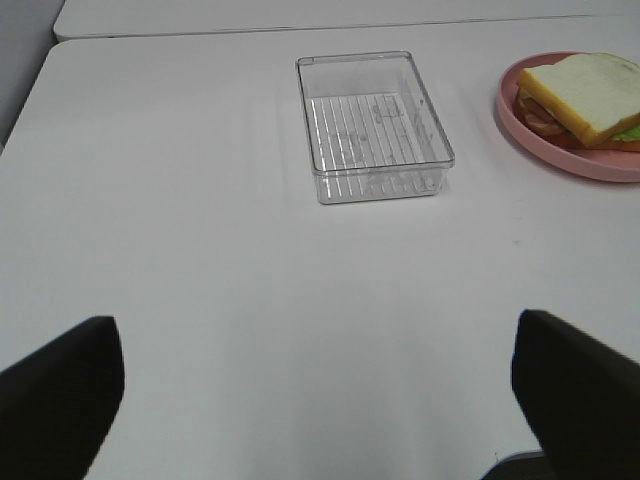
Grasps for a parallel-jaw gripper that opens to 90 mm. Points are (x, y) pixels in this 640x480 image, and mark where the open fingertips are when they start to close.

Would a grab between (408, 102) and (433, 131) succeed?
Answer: No

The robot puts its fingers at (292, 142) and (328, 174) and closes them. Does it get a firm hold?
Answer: No

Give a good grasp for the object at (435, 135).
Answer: [[397, 120], [443, 112]]

